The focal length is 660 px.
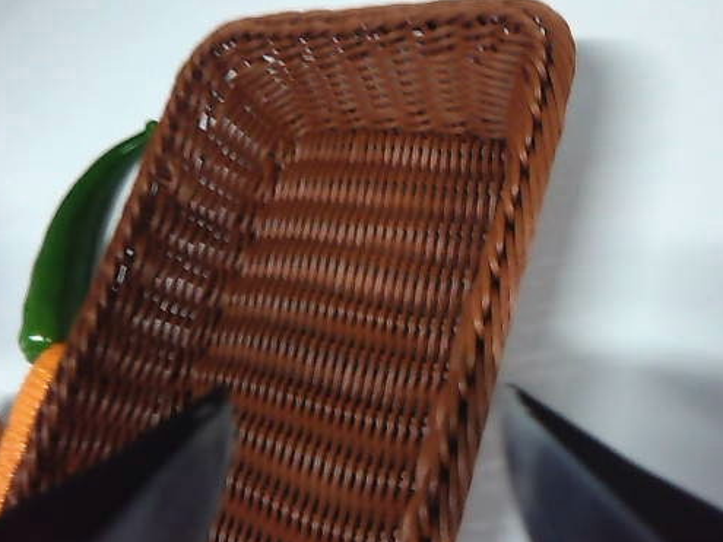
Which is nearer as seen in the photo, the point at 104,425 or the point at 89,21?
the point at 104,425

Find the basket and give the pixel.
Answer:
(342, 292)

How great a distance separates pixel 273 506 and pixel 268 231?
0.864ft

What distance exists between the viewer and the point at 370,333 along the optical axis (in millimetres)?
289

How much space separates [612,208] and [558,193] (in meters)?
0.024

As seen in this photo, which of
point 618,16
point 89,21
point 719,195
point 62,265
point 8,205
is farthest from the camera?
point 89,21

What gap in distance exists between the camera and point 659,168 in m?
0.274

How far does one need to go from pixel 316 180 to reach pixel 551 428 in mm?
259

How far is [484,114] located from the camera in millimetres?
294

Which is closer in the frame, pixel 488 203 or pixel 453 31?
pixel 453 31

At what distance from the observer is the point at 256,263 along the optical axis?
336mm

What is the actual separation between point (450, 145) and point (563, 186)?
5.6cm

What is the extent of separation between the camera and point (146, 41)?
1.533 ft

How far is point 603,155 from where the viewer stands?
286mm

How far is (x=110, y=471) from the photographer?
0.079 m

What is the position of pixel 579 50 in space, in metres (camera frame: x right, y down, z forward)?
(0.102, -0.104, 0.310)

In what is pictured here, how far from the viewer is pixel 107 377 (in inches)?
11.71

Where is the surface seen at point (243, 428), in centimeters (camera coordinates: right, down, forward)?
(-5.4, 7.2, 30.0)
